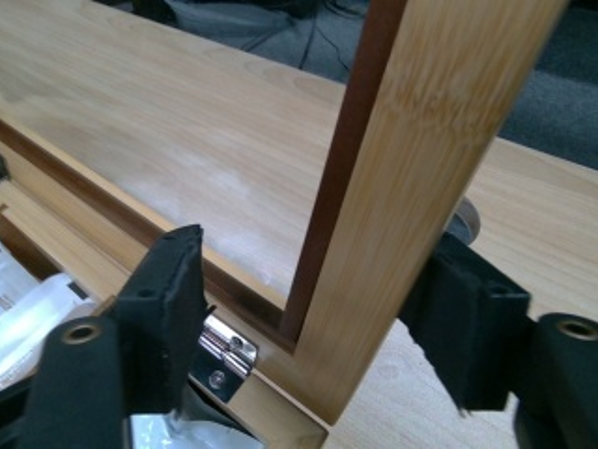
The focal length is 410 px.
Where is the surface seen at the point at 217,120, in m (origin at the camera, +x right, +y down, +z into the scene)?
(-0.060, -0.076, 0.296)

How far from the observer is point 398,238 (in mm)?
73

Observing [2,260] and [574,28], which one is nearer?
[2,260]

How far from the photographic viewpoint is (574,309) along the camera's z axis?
0.213 m

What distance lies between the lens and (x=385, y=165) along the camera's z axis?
0.229 feet

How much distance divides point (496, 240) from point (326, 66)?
1330 mm

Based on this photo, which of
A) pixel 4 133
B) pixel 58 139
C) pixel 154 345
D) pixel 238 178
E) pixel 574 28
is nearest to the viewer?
pixel 154 345

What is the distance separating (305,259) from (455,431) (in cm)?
13.5

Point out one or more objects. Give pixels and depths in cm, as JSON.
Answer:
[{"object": "bar", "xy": [421, 159], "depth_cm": 6.6}]

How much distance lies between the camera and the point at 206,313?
116mm

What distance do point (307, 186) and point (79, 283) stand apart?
154 millimetres

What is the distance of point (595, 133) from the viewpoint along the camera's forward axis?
4.066ft

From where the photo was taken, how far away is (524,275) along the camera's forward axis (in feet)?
0.733

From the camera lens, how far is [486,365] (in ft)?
0.234

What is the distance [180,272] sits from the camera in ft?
0.251

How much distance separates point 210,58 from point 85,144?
0.427 feet

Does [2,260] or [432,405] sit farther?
[432,405]

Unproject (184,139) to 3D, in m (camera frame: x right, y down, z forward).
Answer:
(-0.082, -0.061, 0.284)
